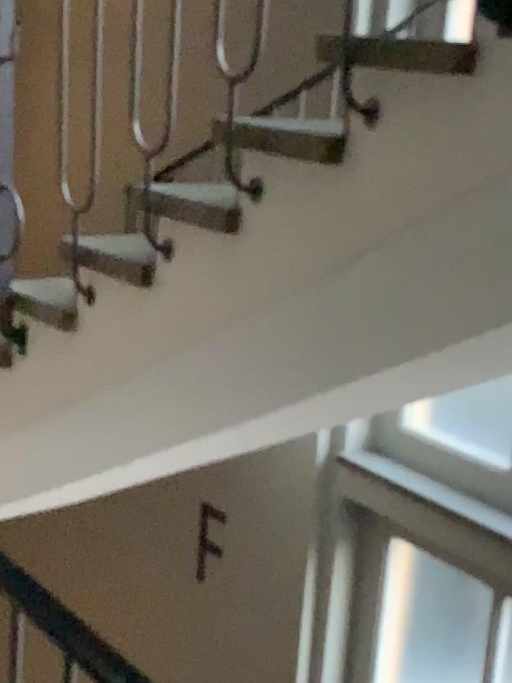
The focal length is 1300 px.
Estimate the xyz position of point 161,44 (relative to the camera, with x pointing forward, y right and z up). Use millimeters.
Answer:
(2551, -183, 576)

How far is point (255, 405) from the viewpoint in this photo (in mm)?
3036

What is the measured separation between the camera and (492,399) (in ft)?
15.4

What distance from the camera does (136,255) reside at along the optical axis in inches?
109

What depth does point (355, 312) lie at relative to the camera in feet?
8.10

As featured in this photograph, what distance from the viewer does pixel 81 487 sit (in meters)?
3.60

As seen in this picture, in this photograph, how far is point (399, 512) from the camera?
4902 mm

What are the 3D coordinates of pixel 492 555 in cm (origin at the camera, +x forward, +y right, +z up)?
(470, 86, -78)

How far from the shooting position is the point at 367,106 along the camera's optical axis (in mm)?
2208

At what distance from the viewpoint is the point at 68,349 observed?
3.07 meters

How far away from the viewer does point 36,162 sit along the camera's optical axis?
118 inches
